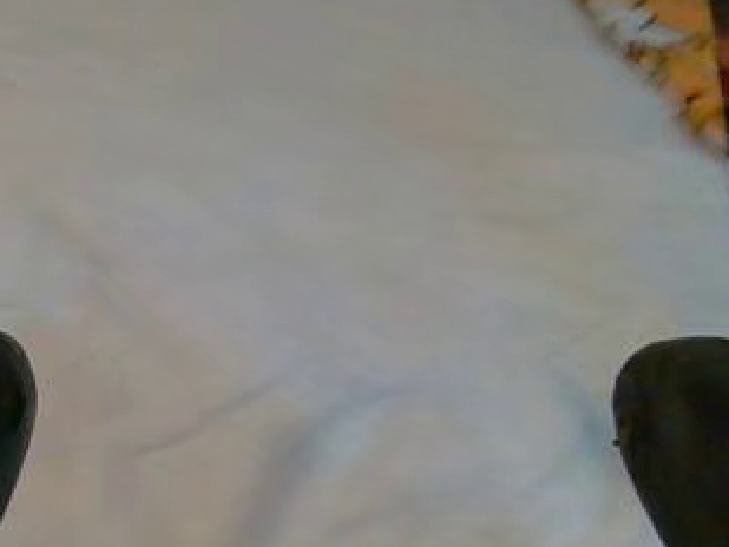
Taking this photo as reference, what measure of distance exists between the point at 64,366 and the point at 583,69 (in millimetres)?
655

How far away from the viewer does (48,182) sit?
0.491 meters

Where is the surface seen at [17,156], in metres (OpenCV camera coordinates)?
(-0.189, -0.064, 0.507)

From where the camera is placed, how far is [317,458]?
0.355 metres

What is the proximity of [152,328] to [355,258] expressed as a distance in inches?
5.23

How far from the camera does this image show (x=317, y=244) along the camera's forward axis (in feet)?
1.639

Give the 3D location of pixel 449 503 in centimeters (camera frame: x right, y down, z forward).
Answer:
(3.0, 8.4, 35.2)

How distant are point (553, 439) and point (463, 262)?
0.143m

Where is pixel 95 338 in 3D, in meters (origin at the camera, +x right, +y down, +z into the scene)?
(-0.110, 0.027, 0.384)

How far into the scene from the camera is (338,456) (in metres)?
0.360

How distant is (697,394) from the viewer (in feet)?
0.308

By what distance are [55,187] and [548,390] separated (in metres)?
0.265

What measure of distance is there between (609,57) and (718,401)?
90.3 centimetres

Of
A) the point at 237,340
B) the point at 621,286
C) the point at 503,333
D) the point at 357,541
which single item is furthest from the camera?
the point at 621,286

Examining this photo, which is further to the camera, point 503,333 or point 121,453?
point 503,333

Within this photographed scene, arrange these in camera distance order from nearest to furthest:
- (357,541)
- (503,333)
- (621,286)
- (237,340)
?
(357,541), (237,340), (503,333), (621,286)

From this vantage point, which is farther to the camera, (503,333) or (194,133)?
(194,133)

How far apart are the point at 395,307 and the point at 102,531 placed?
7.82 inches

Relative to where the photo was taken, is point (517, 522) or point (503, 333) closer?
point (517, 522)

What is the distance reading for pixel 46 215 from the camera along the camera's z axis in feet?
1.510

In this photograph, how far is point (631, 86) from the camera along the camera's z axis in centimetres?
88.0

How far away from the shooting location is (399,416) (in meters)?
0.388

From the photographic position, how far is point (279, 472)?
34.3 cm
